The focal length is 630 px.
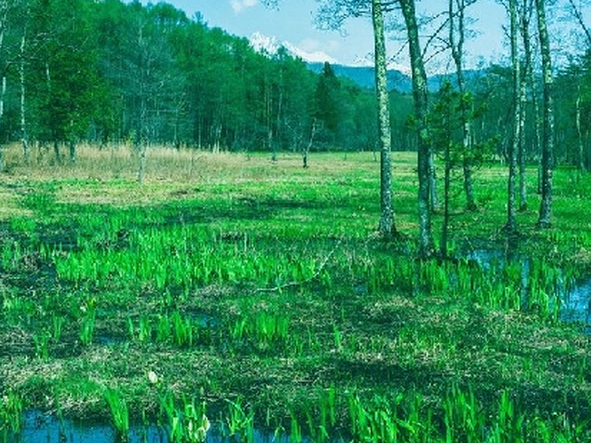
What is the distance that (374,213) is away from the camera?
19217 millimetres

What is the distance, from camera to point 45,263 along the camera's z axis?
1188 cm

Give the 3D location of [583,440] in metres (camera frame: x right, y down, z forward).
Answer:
(2.11, 1.61, 4.40)

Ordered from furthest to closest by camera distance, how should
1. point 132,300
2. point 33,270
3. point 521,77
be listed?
1. point 521,77
2. point 33,270
3. point 132,300

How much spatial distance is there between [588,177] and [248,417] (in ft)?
135

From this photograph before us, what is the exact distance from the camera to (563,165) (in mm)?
60767

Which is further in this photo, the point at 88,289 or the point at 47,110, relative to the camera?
the point at 47,110

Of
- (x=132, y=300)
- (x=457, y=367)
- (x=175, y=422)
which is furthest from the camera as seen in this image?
(x=132, y=300)

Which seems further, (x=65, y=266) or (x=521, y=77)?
(x=521, y=77)

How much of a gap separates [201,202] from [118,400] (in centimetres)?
1772

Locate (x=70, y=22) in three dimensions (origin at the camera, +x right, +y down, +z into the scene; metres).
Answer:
(-11.33, -10.14, 33.64)

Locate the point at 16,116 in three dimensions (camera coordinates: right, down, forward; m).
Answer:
(-16.93, -6.39, 40.52)

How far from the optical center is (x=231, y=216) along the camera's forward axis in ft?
61.0

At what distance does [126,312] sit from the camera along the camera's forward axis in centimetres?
861

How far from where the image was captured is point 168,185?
95.4 ft

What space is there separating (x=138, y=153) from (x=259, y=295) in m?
34.9

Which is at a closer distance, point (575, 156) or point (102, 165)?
point (102, 165)

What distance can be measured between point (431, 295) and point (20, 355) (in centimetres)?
539

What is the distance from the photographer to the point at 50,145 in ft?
174

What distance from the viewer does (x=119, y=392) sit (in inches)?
223

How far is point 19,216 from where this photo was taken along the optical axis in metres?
17.9

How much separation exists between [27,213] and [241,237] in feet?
24.7

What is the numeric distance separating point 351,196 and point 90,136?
170ft
